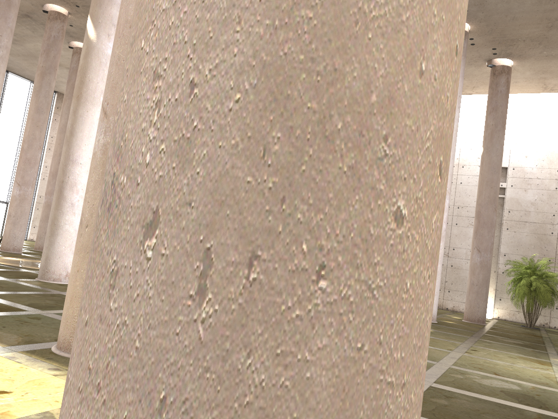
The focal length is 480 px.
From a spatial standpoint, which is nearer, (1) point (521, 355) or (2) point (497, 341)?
(1) point (521, 355)

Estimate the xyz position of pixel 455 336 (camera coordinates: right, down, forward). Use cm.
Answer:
(469, 339, 1287)

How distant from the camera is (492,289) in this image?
23.3 m

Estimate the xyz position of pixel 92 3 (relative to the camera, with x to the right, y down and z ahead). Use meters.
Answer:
(-4.80, -5.29, 12.43)

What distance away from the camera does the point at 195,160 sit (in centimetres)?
82

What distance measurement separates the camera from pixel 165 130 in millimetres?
860

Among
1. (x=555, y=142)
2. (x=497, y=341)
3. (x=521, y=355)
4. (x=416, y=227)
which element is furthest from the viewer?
(x=555, y=142)

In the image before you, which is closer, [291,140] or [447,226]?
[291,140]

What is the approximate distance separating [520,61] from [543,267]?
8.58m

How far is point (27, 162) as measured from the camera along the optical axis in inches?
783

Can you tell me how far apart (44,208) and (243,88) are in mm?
25301

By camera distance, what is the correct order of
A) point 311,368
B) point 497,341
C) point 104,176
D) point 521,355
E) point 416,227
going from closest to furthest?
point 311,368
point 416,227
point 104,176
point 521,355
point 497,341

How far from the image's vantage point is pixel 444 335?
507 inches

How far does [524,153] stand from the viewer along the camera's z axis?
23416mm

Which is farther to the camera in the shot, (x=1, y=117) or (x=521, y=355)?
(x=1, y=117)

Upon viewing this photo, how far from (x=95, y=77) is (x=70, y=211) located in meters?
3.43

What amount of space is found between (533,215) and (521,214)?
0.51 metres

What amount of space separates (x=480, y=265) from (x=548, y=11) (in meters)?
9.12

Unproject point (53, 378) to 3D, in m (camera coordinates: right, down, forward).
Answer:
(-2.08, 1.56, 4.46)

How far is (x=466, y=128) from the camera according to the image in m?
24.8

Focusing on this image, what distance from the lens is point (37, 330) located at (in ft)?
20.8

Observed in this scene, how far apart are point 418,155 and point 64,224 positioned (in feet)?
40.1

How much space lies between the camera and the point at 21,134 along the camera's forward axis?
1253 inches
